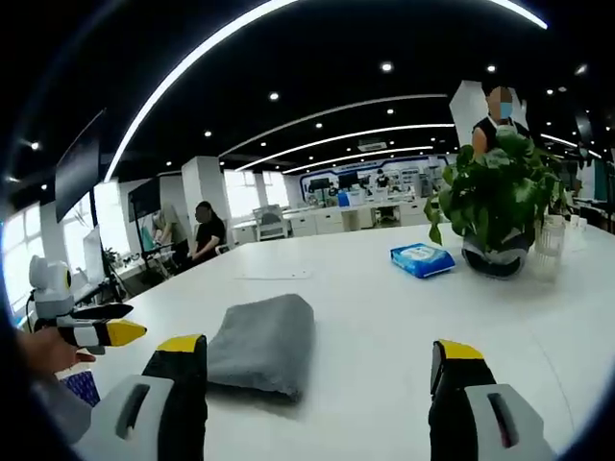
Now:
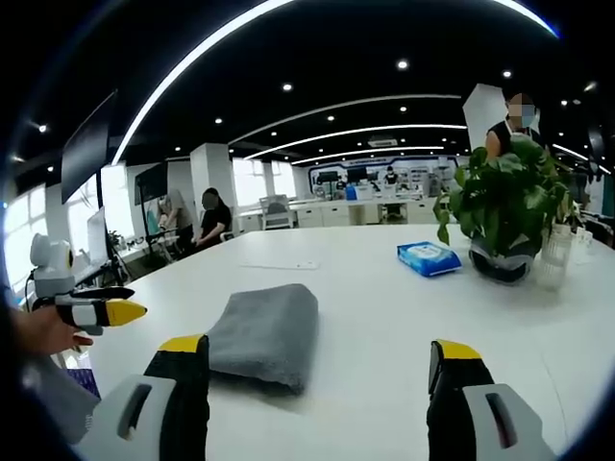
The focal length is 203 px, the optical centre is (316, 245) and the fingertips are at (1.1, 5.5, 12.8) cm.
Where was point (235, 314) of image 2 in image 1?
[232, 327]
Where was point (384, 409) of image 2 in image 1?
[384, 413]
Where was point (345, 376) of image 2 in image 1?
[343, 383]
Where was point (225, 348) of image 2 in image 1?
[223, 360]
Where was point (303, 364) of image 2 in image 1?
[300, 372]
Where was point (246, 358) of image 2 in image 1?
[244, 369]
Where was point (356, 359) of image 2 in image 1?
[353, 365]
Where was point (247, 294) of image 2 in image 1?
[243, 307]
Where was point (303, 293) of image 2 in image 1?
[298, 303]
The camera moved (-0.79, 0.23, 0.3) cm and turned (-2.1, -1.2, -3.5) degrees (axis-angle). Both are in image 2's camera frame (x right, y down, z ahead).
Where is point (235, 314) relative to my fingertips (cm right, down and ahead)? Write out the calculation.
In image 1: (232, 327)
Lens distortion: too large to triangulate
Depth by eye ≈ 28.8 cm
Right of the camera ≈ -12.7 cm
Down from the camera ≈ 10.8 cm
From the fingertips = (right, down, depth) - fingertips = (-12.7, 10.8, 28.8) - (1.1, 5.5, 12.8) = (-13.8, 5.3, 16.0) cm
If I closed now, would that point be between the fingertips? no
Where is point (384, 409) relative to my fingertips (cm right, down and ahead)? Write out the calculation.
In image 1: (384, 413)
Lens distortion: too large to triangulate
Depth by eye ≈ 14.1 cm
Right of the camera ≈ 6.6 cm
Down from the camera ≈ 15.9 cm
From the fingertips = (right, down, depth) - fingertips = (6.6, 15.9, 14.1) - (1.1, 5.5, 12.8) = (5.5, 10.4, 1.3) cm
If I closed now, would that point be between the fingertips? no
